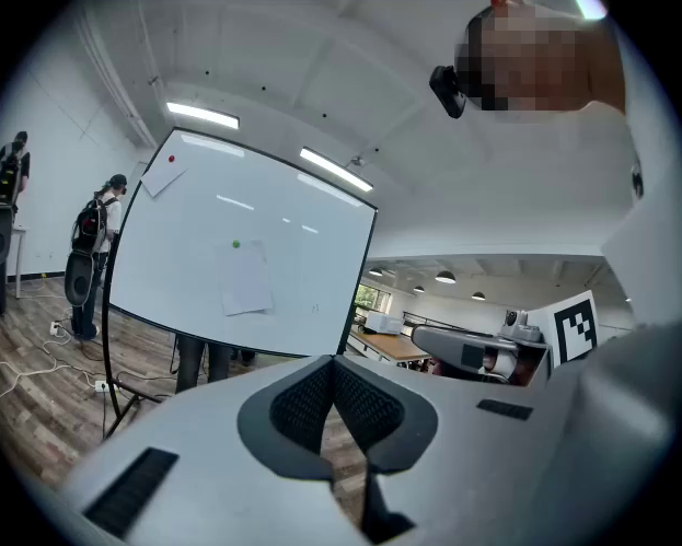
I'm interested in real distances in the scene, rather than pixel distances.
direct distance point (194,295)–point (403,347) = 1.95m
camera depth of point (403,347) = 1.75m
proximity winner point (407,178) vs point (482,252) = point (482,252)
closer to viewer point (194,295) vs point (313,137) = point (194,295)
